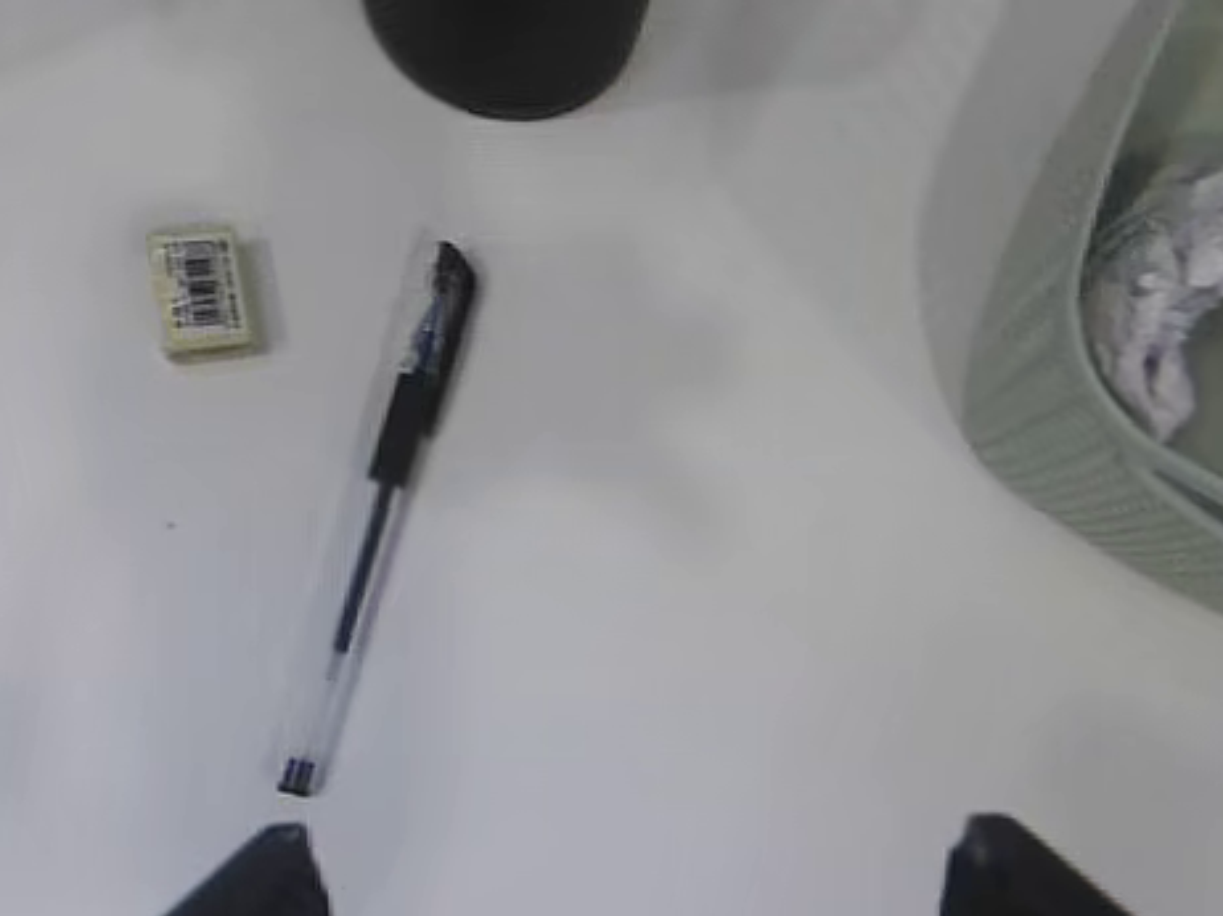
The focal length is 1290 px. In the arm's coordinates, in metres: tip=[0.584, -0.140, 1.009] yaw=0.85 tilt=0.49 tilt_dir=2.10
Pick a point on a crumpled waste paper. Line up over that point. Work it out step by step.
Crumpled waste paper: pixel (1221, 252)
Spot straight below the gripper: (477, 710)
Gap right in the picture ≈ 0.179 m
Gap up in the picture ≈ 0.112 m
Picture right, in the arm's axes = (cos(yaw), sin(yaw)) = (cos(0.85), sin(0.85)) = (0.660, 0.751)
Picture up, in the arm's axes = (-sin(yaw), cos(yaw)) = (-0.751, 0.660)
Move = gap right × picture right + gap up × picture up = 0.179 × (0.660, 0.751) + 0.112 × (-0.751, 0.660) = (0.034, 0.208) m
Goal = tip + move = (0.584, -0.140) + (0.034, 0.208) = (0.618, 0.068) m
Length of the move = √(0.034² + 0.208²) = 0.211 m
Lined up already (within 0.02 m)? 0.211 ≥ 0.02, so no
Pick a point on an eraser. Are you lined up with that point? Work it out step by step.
Eraser: pixel (202, 289)
Spot straight below the gripper: (477, 710)
Gap right in the picture ≈ -0.069 m
Gap up in the picture ≈ 0.109 m
Picture right, in the arm's axes = (cos(yaw), sin(yaw)) = (cos(0.85), sin(0.85)) = (0.660, 0.751)
Picture up, in the arm's axes = (-sin(yaw), cos(yaw)) = (-0.751, 0.660)
Move = gap right × picture right + gap up × picture up = -0.069 × (0.660, 0.751) + 0.109 × (-0.751, 0.660) = (-0.127, 0.020) m
Goal = tip + move = (0.584, -0.140) + (-0.127, 0.020) = (0.457, -0.120) m
Length of the move = √((-0.127)² + 0.020²) = 0.129 m
Lined up (within 0.02 m)? 0.129 ≥ 0.02, so no
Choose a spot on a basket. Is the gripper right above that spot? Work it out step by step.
Basket: pixel (1036, 348)
Spot straight below the gripper: (477, 710)
Gap right in the picture ≈ 0.125 m
Gap up in the picture ≈ 0.085 m
Picture right, in the arm's axes = (cos(yaw), sin(yaw)) = (cos(0.85), sin(0.85)) = (0.660, 0.751)
Picture up, in the arm's axes = (-sin(yaw), cos(yaw)) = (-0.751, 0.660)
Move = gap right × picture right + gap up × picture up = 0.125 × (0.660, 0.751) + 0.085 × (-0.751, 0.660) = (0.019, 0.150) m
Goal = tip + move = (0.584, -0.140) + (0.019, 0.150) = (0.603, 0.010) m
Length of the move = √(0.019² + 0.150²) = 0.151 m
Lined up (within 0.02 m)? 0.151 ≥ 0.02, so no
